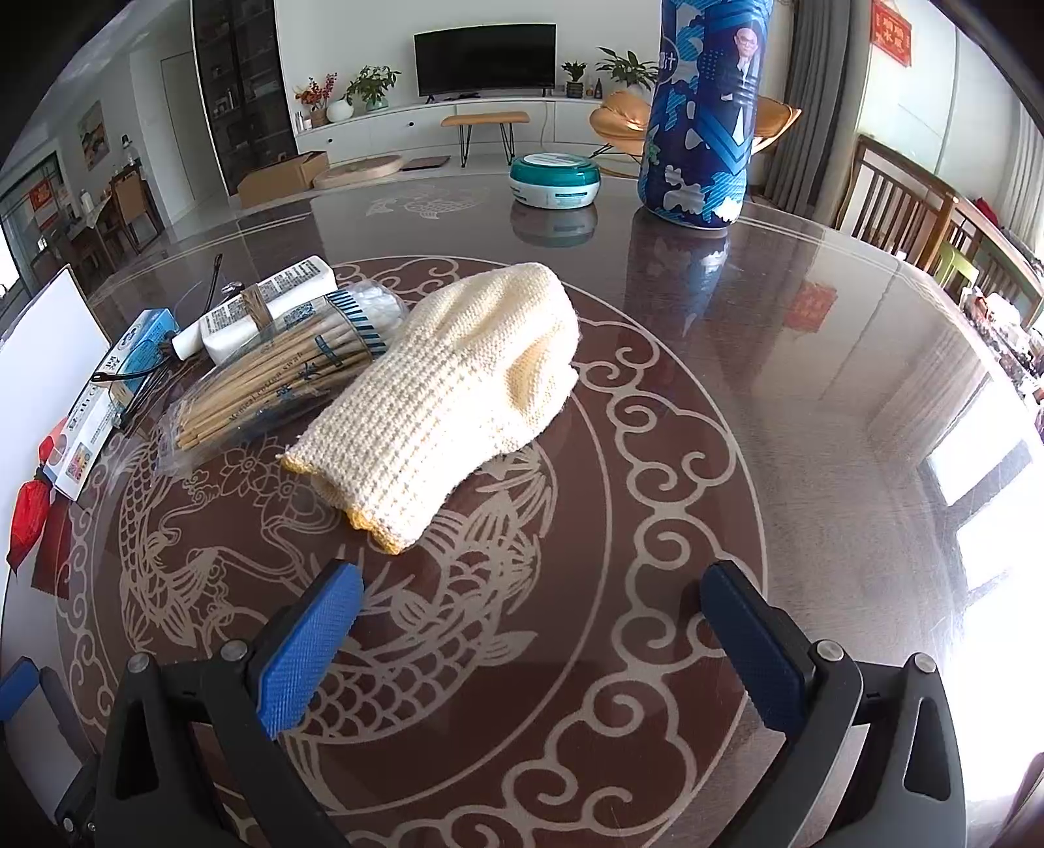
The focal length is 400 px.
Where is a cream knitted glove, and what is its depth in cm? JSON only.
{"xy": [476, 372], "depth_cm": 11.6}
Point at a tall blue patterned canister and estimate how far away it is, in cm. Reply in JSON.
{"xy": [705, 136], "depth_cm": 19.4}
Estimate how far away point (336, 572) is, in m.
0.098
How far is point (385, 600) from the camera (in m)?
0.111
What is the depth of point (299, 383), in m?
0.147
